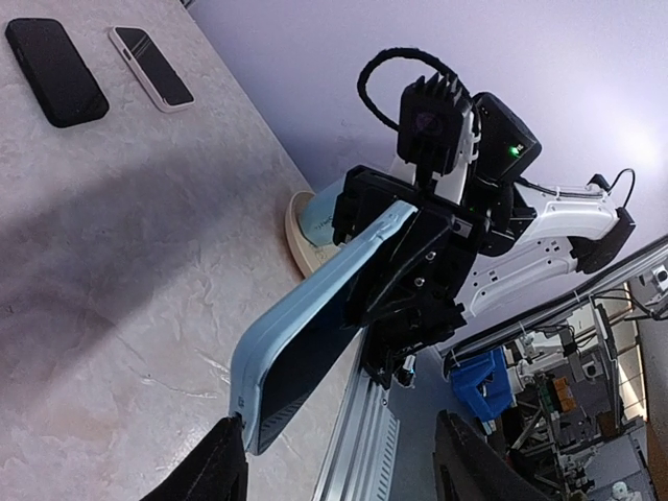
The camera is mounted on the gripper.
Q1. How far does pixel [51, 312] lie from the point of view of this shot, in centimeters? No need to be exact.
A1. 20

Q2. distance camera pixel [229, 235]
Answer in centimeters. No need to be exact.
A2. 41

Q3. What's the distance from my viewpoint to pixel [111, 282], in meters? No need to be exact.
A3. 0.25

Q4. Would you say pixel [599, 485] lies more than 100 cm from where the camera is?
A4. yes

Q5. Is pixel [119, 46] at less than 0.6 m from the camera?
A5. yes

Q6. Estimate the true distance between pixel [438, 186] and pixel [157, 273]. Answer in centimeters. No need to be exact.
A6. 24

